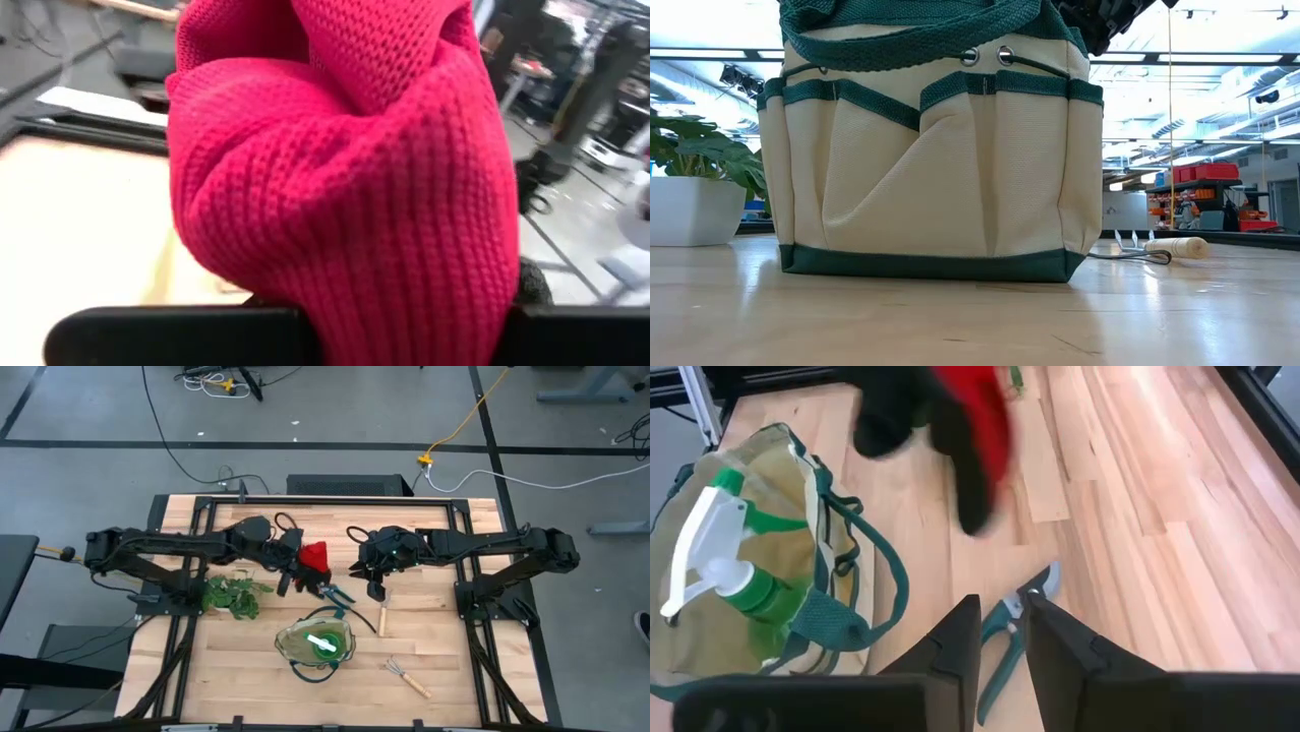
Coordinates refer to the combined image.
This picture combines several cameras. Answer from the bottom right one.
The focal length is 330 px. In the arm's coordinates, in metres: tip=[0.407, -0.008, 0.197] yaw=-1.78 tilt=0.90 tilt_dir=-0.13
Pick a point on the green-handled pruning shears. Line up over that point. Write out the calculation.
Green-handled pruning shears: at (1000, 674)
Where the gripper would land: (1009, 694)
Error right in the image ≈ -0.007 m
Error up in the image ≈ 0.014 m
Image right, in the arm's axes = (cos(yaw), sin(yaw)) = (cos(-1.78), sin(-1.78)) = (-0.208, -0.978)
Image up, in the arm's axes = (-sin(yaw), cos(yaw)) = (0.978, -0.208)
Move = error right * image right + error up * image up = -0.007 * (-0.208, -0.978) + 0.014 * (0.978, -0.208) = (0.015, 0.004) m
New position = tip + move = (0.407, -0.008) + (0.015, 0.004) = (0.422, -0.004) m
Length of the move = sqrt(0.015^2 + 0.004^2) = 0.016 m
Lined up before moving (within 0.02 m)? 0.016 < 0.02, so yes
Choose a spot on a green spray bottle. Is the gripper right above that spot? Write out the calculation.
Green spray bottle: at (725, 569)
Where the gripper would land: (1009, 694)
Error right in the image ≈ -0.172 m
Error up in the image ≈ 0.053 m
Image right, in the arm's axes = (cos(yaw), sin(yaw)) = (cos(-1.78), sin(-1.78)) = (-0.208, -0.978)
Image up, in the arm's axes = (-sin(yaw), cos(yaw)) = (0.978, -0.208)
Move = error right * image right + error up * image up = -0.172 * (-0.208, -0.978) + 0.053 * (0.978, -0.208) = (0.088, 0.157) m
New position = tip + move = (0.407, -0.008) + (0.088, 0.157) = (0.495, 0.149) m
Length of the move = sqrt(0.088^2 + 0.157^2) = 0.180 m
Lined up (within 0.02 m)? 0.180 >= 0.02, so no
